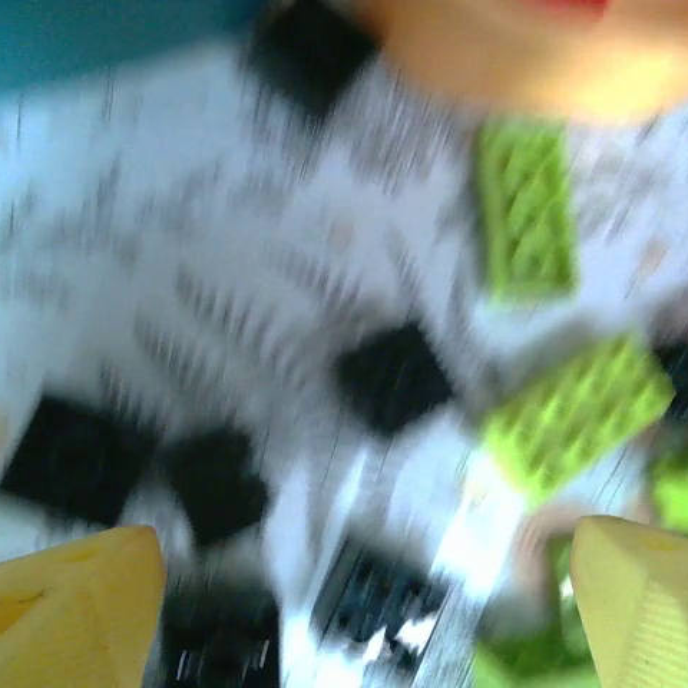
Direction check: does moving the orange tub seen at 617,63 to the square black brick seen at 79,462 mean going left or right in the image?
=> left
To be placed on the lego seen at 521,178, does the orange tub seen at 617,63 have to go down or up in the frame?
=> down
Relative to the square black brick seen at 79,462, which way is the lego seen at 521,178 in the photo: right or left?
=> right
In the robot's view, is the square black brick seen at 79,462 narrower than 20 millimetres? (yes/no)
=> no
